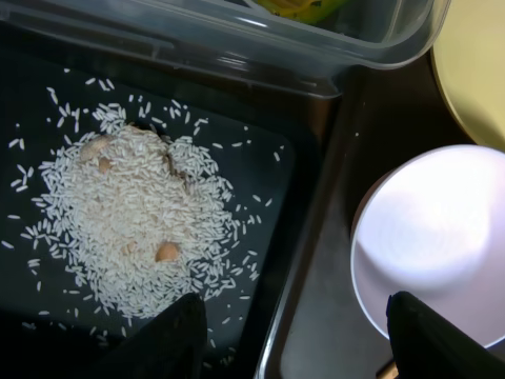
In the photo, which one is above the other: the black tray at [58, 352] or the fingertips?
In the photo, the fingertips are above the black tray at [58, 352].
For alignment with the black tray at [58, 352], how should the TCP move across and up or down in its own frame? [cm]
It's 15.1 centimeters to the left and 11.7 centimeters down in the gripper's frame.
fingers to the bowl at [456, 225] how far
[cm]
Approximately 17.5 centimeters.
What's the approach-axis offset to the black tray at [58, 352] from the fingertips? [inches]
3.1 inches forward.
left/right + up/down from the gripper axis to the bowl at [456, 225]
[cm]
In the gripper frame, pointing the fingers straight at the bowl at [456, 225] calls for a shift of 11.0 centimeters to the right and 5.1 centimeters down.
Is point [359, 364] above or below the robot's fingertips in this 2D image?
Point [359, 364] appears below the robot's fingertips in the 2D image.
